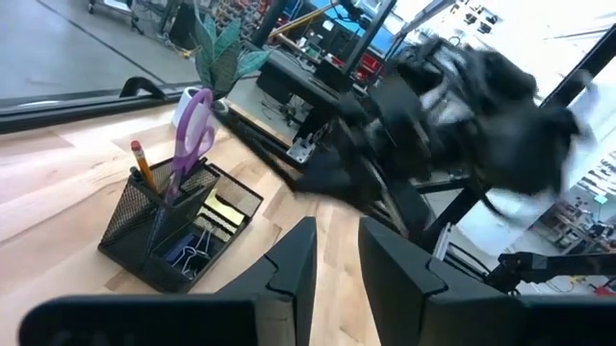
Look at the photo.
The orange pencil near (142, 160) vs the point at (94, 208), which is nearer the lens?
The orange pencil near (142, 160)

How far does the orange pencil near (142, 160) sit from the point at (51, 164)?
19.9 centimeters

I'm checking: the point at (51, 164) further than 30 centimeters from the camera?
Yes

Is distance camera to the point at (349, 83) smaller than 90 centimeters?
No

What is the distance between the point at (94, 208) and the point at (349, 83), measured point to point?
118.0 centimeters

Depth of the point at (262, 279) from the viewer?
6.3 centimeters

